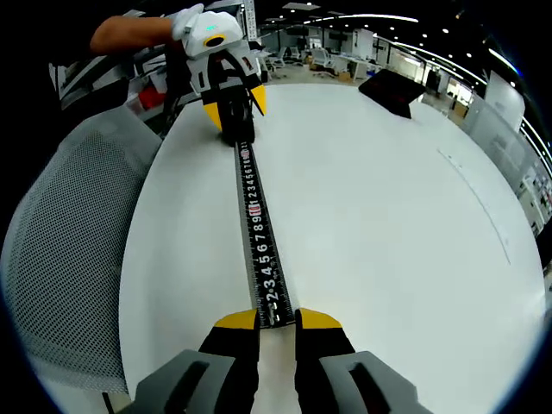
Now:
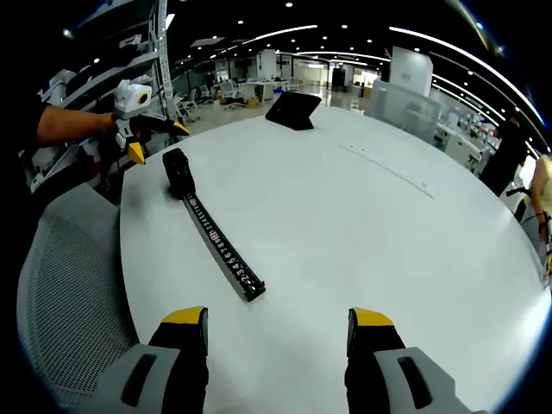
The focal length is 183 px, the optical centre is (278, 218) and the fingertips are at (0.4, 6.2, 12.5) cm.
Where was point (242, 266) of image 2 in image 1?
[276, 275]
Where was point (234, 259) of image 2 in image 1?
[268, 258]
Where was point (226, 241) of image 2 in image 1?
[267, 225]
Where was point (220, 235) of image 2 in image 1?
[263, 212]
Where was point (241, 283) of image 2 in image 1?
[263, 300]
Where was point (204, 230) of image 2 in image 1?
[244, 197]
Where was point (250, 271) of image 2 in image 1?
[284, 288]
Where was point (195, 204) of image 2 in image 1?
[246, 157]
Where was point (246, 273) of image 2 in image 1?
[276, 290]
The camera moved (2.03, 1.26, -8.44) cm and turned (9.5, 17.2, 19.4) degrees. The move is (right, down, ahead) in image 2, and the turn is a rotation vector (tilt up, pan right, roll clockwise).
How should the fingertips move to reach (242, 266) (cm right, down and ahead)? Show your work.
Same point in image 1: (276, 275)
Lens distortion: small
Without the rotation = (276, 275) rotated by (-9.5, -17.2, -19.4) degrees = (245, 320)
Parallax in y = 320 - 266 = 54 px
Pixels from centre = 320 - 218 = 102 px
Depth = (focal length × move down - pixels from centre × move ahead) / parallax = (183 × 1.26 - 102 × (-8.44)) / 54 = (230.58 - (-860.88)) / 54 = 1091.46 / 54 = 20.2 cm
Right of the camera ≈ -4.1 cm
Down from the camera ≈ 5.4 cm
From the fingertips = (right, down, depth) - fingertips = (-4.1, 5.4, 20.2) - (0.4, 6.2, 12.5) = (-4.5, -0.8, 7.7) cm
Between the fingers? no
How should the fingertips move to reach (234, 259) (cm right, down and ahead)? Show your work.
Same point in image 1: (268, 258)
Lens distortion: small
Without the rotation = (268, 258) rotated by (-9.5, -17.2, -19.4) degrees = (231, 305)
Parallax in y = 305 - 259 = 46 px
Pixels from centre = 305 - 218 = 87 px
Depth = (focal length × move down - pixels from centre × move ahead) / parallax = (183 × 1.26 - 87 × (-8.44)) / 46 = (230.58 - (-734.28)) / 46 = 964.86 / 46 = 21.0 cm
Right of the camera ≈ -5.3 cm
Down from the camera ≈ 4.8 cm
From the fingertips = (right, down, depth) - fingertips = (-5.3, 4.8, 21.0) - (0.4, 6.2, 12.5) = (-5.7, -1.4, 8.5) cm
Between the fingers? no
